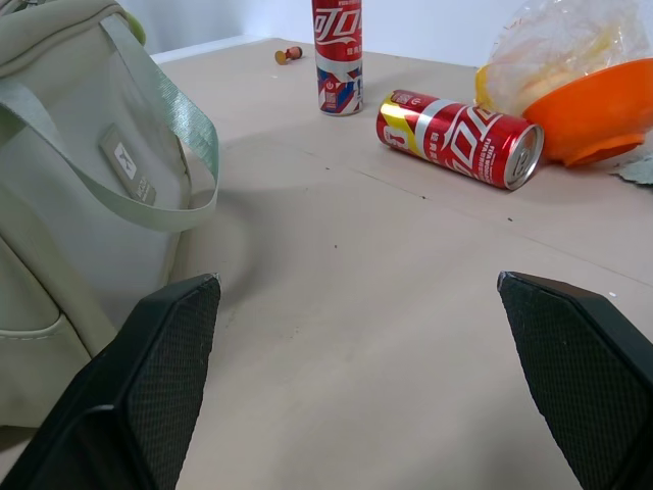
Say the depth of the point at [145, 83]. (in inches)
9.5
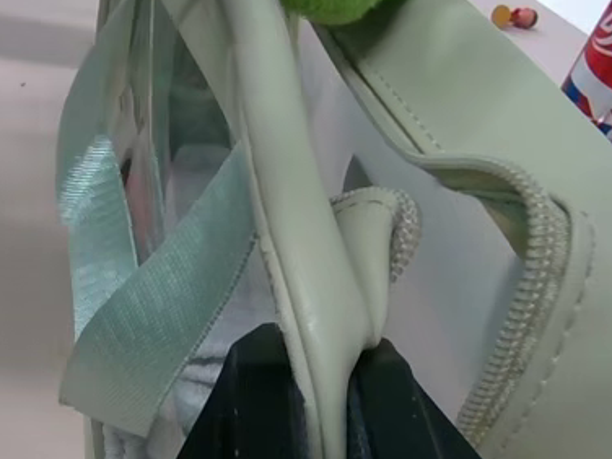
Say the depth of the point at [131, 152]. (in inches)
7.7
